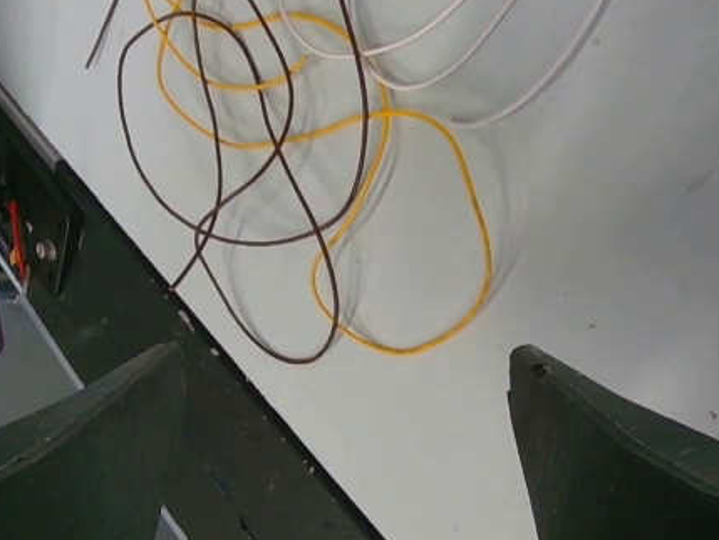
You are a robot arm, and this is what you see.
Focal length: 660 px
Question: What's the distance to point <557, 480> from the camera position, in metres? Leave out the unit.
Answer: 0.115

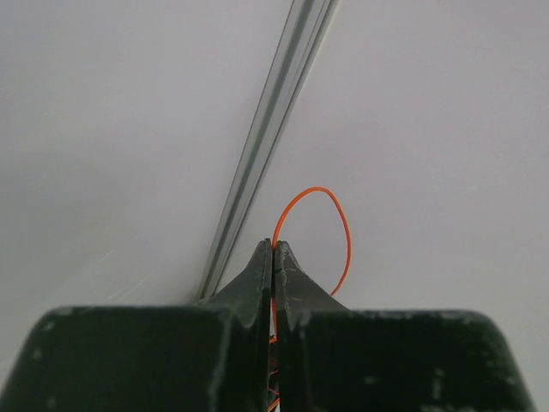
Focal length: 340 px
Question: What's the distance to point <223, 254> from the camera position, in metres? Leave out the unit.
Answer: 0.566

